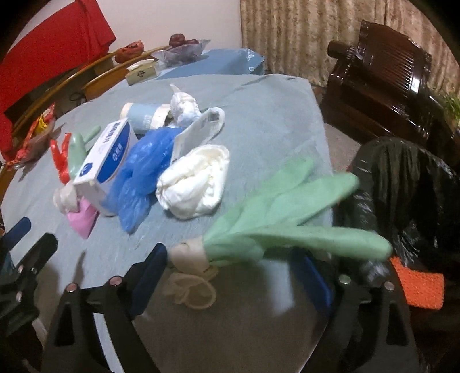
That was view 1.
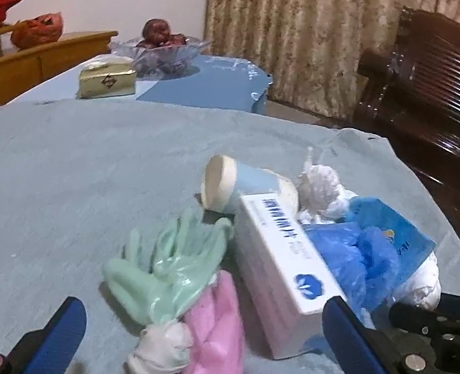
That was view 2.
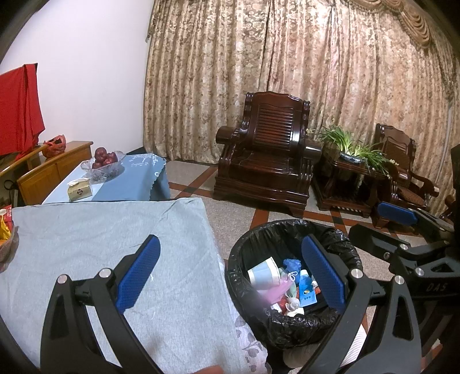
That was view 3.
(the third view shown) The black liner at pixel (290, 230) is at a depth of fifty centimetres.
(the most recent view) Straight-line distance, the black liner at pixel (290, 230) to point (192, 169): one hundred eighty-two centimetres.
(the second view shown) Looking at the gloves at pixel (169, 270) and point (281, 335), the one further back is the gloves at pixel (169, 270).
